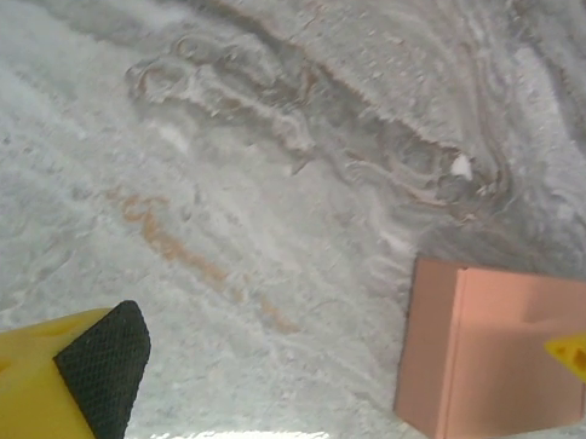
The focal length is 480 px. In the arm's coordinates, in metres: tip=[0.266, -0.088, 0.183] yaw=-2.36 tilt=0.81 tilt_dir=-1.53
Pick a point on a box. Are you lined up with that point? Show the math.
Box: at (499, 357)
Where the gripper would land if it went straight down: (172, 261)
Offset right in the picture ~ 0.193 m
Offset up in the picture ~ -0.069 m
Picture right, in the arm's axes = (cos(yaw), sin(yaw)) = (cos(-2.36), sin(-2.36)) = (-0.710, -0.704)
Picture up, in the arm's axes = (-sin(yaw), cos(yaw)) = (0.704, -0.710)
Move = offset right * picture right + offset up * picture up = 0.193 * (-0.710, -0.704) + (-0.069) * (0.704, -0.710) = (-0.186, -0.087) m
Target = tip + move = (0.266, -0.088) + (-0.186, -0.087) = (0.080, -0.175) m
Length of the move = sqrt((-0.186)**2 + (-0.087)**2) = 0.205 m
Lined up (within 0.02 m)? 0.205 >= 0.02, so no
